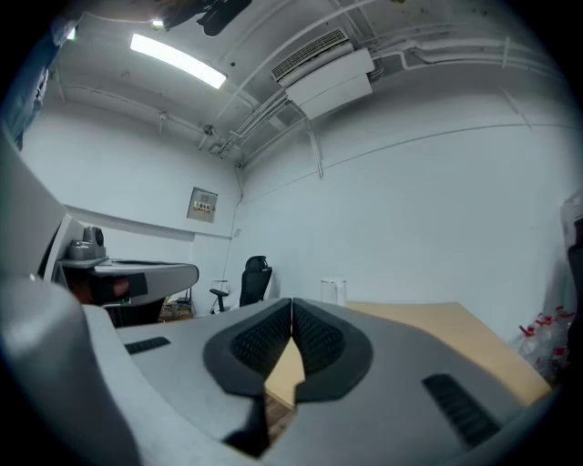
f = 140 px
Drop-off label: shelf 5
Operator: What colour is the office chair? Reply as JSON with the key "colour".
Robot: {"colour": "black"}
Operator: What's the depth to point column 171, row 176?
Robot: approx. 5.0 feet
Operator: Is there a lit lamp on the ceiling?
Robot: Yes, a long lamp on the ceiling is lit.
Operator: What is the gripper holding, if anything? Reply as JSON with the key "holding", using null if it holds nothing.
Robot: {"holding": null}
Operator: the depth at point column 397, row 287?
Robot: approx. 2.6 feet
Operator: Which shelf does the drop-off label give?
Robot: Shelf 5
Operator: Which sits in front relative to the camera, point column 356, row 209 or the spot at column 333, row 290?
Robot: the spot at column 333, row 290
